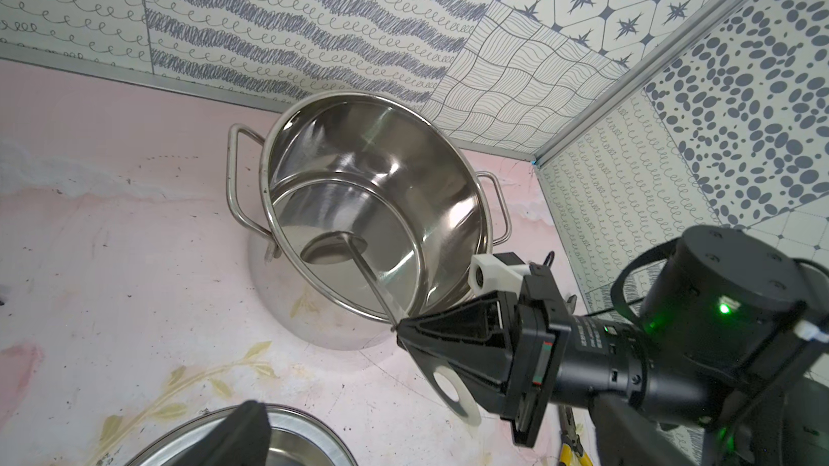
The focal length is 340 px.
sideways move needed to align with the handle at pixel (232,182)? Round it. 16 centimetres to the left
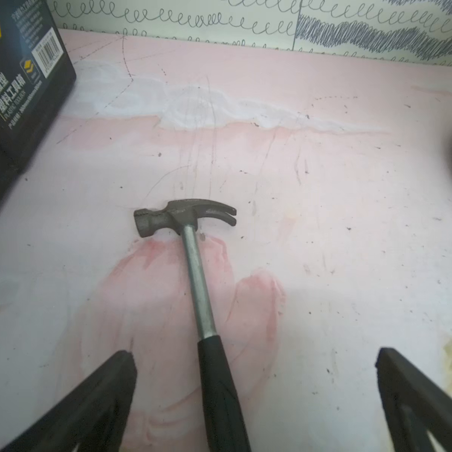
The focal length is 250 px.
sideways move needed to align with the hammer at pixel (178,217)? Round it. 5 centimetres to the left
